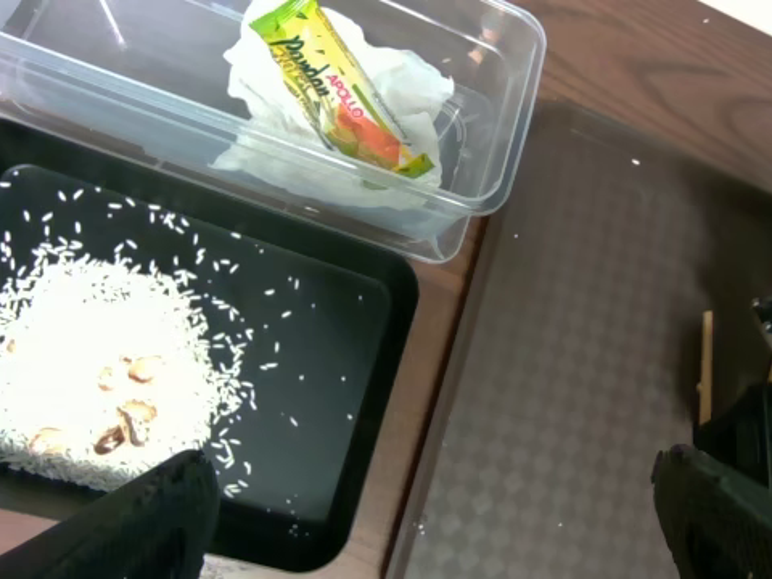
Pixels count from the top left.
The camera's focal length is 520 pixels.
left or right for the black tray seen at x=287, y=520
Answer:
Left for the black tray.
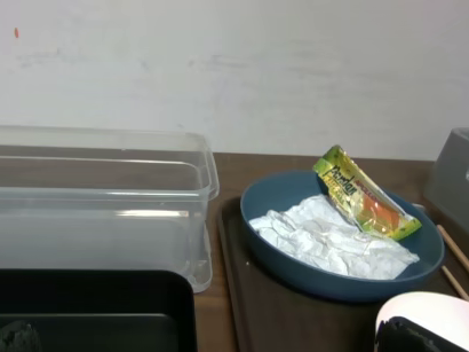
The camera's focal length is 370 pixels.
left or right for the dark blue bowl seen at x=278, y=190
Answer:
Right for the dark blue bowl.
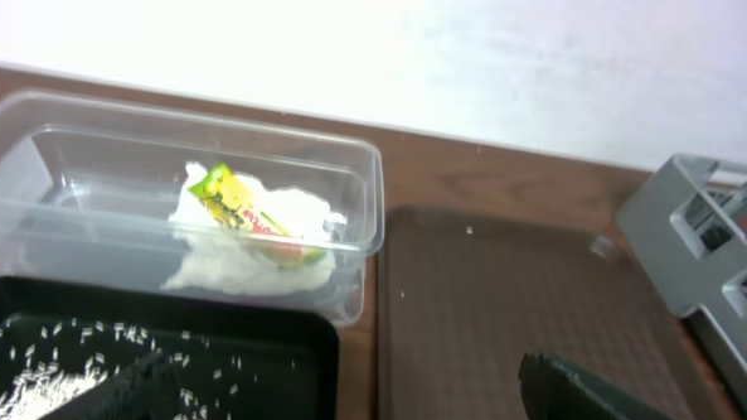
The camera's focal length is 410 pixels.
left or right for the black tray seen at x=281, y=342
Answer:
Left for the black tray seen at x=281, y=342.
